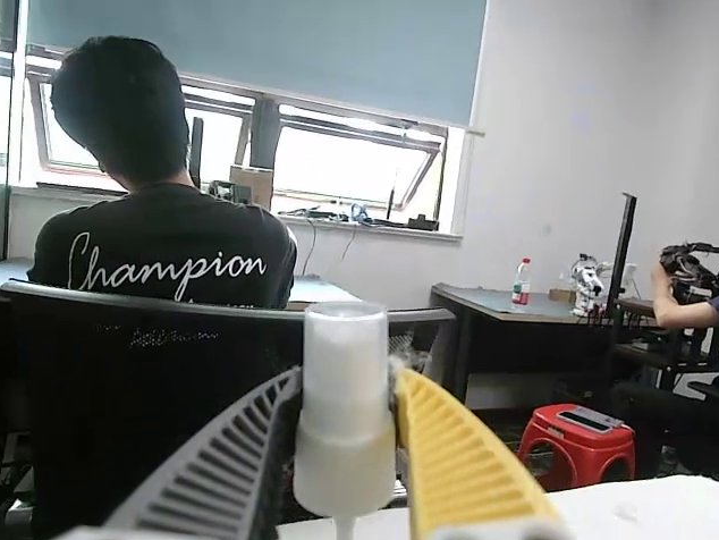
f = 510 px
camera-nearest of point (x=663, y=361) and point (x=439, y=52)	Point (x=663, y=361).
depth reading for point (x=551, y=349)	2.45m.
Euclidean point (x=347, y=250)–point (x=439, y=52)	0.94m.
